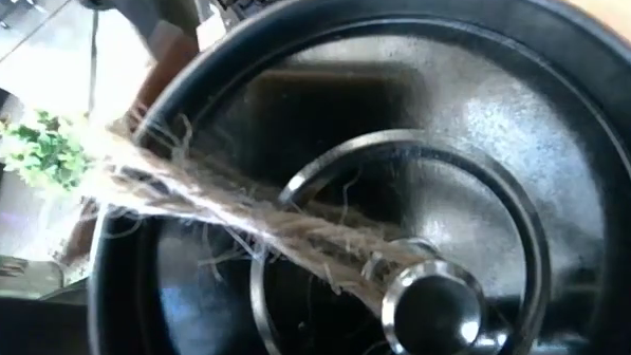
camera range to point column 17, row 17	12.1 ft
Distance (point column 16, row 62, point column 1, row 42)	2.0 ft
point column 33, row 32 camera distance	11.5 ft
